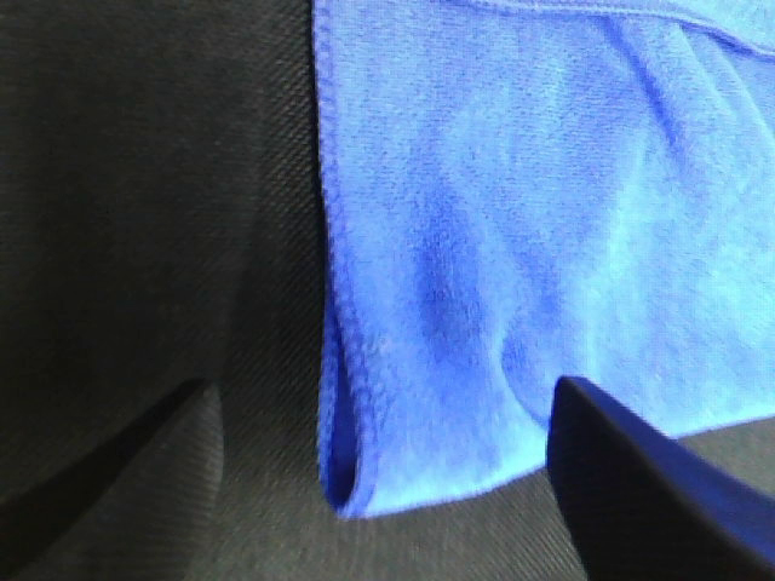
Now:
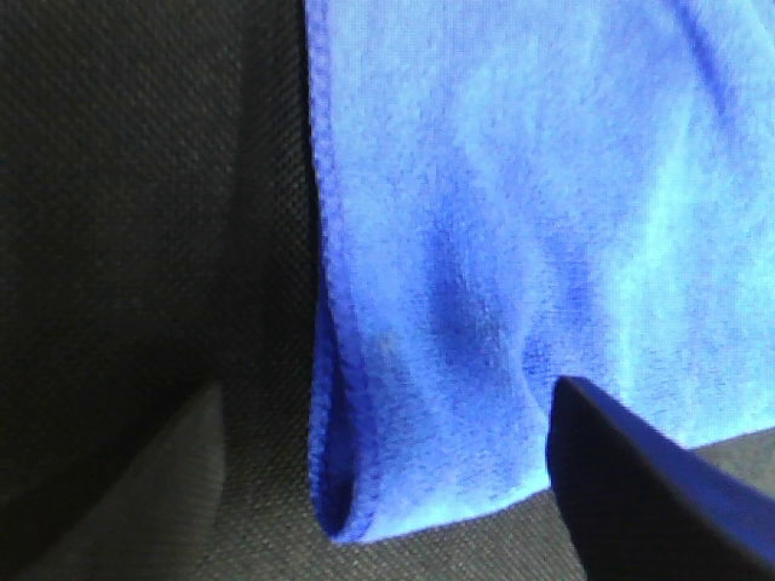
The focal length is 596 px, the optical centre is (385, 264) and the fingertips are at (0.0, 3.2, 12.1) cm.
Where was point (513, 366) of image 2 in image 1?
[492, 364]
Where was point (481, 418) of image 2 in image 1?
[465, 409]
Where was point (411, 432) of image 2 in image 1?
[404, 420]
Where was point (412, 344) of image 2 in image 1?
[405, 344]
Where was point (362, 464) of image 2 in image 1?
[363, 446]
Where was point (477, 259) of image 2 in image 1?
[460, 271]
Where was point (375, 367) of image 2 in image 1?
[374, 364]
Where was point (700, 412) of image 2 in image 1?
[663, 407]
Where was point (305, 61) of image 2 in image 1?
[315, 109]
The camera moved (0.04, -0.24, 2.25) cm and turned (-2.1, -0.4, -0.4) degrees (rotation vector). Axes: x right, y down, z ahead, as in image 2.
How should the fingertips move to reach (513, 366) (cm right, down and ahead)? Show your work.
Match in image 1: (492, 364)
Lens distortion: small
With the camera's turn undone = (492, 364) rotated by (2.1, 0.4, 0.4) degrees = (495, 343)
Parallax in y = 343 - 366 = -23 px
Pixels from centre = 343 - 264 = 79 px
Depth = (focal length * move down - pixels from centre * move ahead) / parallax = (596 * (-0.24) - 79 * 2.25) / (-23) = (-143.04 - 177.75) / (-23) = -320.79 / (-23) = 13.9 cm
Right of the camera = (x - centre x) * depth / focal length = (513 - 385) * 13.9 / 596 = 3.0 cm
Down from the camera = (y - centre y) * depth / focal length = (366 - 264) * 13.9 / 596 = 2.4 cm
From the fingertips = (right, down, depth) - fingertips = (3.0, 2.4, 13.9) - (0.0, 3.2, 12.1) = (3.0, -0.8, 1.8) cm
Between the fingers? no
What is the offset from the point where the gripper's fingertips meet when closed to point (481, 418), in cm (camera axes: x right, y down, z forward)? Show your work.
Match in image 1: (465, 409)
Lens distortion: small
With the camera's turn undone = (465, 409) rotated by (2.1, 0.4, 0.4) degrees = (468, 387)
Parallax in y = 387 - 418 = -31 px
Pixels from centre = 387 - 264 = 123 px
Depth = (focal length * move down - pixels from centre * move ahead) / parallax = (596 * (-0.24) - 123 * 2.25) / (-31) = (-143.04 - 276.75) / (-31) = -419.79 / (-31) = 13.5 cm
Right of the camera = (x - centre x) * depth / focal length = (481 - 385) * 13.5 / 596 = 2.2 cm
Down from the camera = (y - centre y) * depth / focal length = (418 - 264) * 13.5 / 596 = 3.5 cm
From the fingertips = (right, down, depth) - fingertips = (2.2, 3.5, 13.5) - (0.0, 3.2, 12.1) = (2.2, 0.3, 1.4) cm
Between the fingers? maybe
